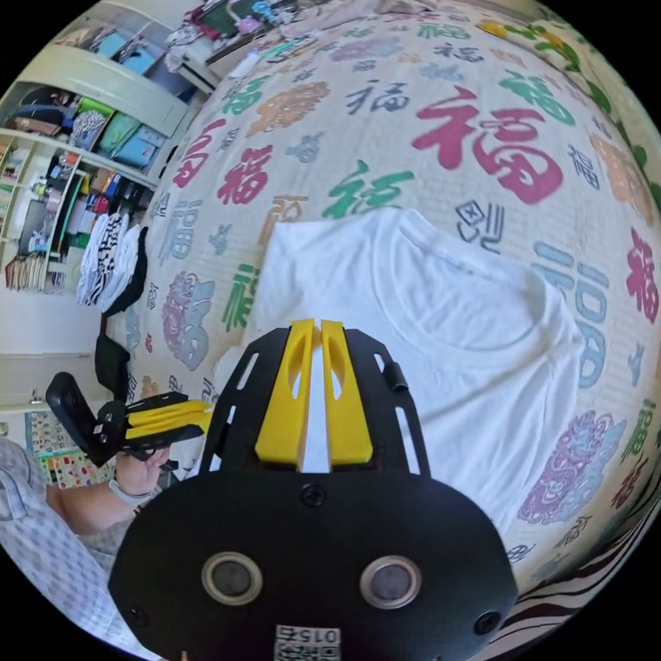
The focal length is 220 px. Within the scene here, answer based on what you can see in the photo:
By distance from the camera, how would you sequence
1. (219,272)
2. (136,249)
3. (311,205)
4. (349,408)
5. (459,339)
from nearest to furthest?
(349,408) < (459,339) < (311,205) < (219,272) < (136,249)

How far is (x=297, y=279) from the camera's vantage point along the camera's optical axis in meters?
0.245

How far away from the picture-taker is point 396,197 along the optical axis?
0.663ft

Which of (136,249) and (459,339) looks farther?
(136,249)

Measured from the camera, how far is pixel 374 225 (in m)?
0.212

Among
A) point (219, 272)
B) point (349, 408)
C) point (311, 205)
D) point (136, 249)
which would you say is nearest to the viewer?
point (349, 408)

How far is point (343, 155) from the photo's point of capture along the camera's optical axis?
0.224 meters

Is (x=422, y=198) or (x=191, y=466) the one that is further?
(x=191, y=466)

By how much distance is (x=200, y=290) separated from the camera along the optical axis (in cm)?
31.6

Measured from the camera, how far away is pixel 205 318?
309mm

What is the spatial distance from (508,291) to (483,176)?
0.413ft

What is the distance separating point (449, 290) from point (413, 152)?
0.166 m

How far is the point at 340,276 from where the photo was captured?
0.740 feet

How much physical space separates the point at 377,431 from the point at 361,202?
23.1 cm

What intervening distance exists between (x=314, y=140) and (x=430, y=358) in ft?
1.056

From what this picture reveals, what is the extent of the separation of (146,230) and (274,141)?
422 mm

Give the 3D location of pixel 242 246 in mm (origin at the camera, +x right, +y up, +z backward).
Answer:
(-125, 121, -283)

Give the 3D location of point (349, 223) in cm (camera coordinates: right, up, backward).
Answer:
(2.2, 11.7, -22.2)

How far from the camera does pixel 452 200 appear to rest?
0.180m

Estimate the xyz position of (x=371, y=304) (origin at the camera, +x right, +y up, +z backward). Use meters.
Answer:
(0.041, 0.025, -0.213)

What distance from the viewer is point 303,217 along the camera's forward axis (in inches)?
9.63

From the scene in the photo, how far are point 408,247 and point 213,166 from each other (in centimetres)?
42.1

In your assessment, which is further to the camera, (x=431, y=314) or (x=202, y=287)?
(x=202, y=287)
